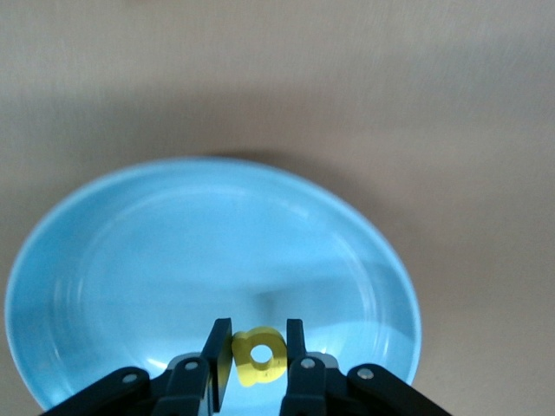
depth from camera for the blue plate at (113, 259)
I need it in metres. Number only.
0.165

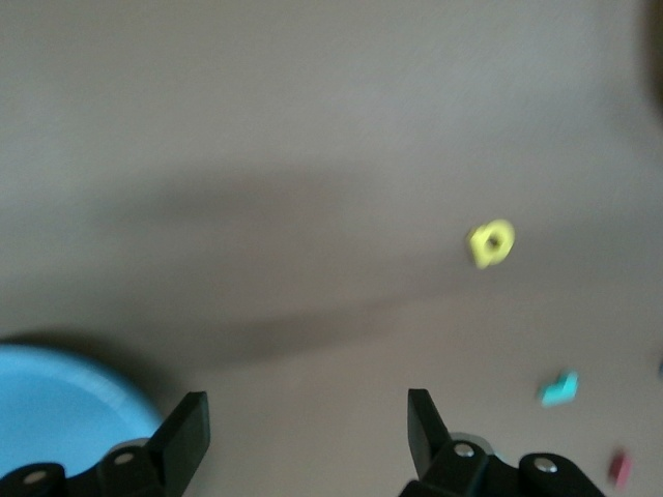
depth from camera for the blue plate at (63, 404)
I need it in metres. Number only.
0.278

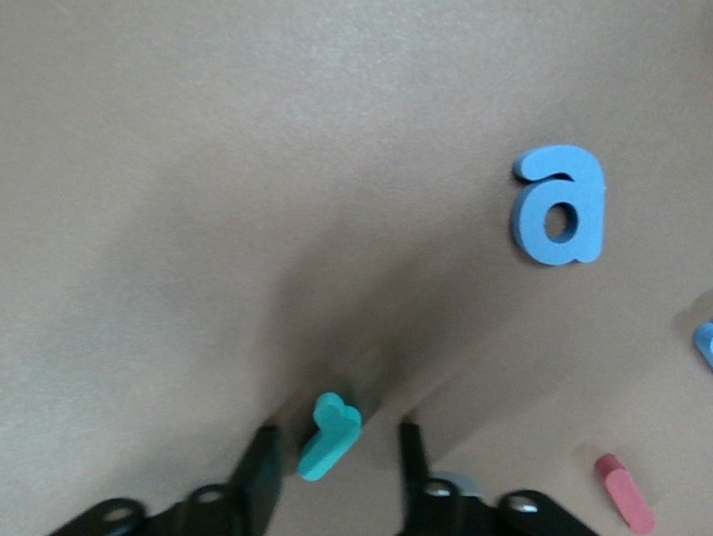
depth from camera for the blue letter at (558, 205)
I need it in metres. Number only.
0.139

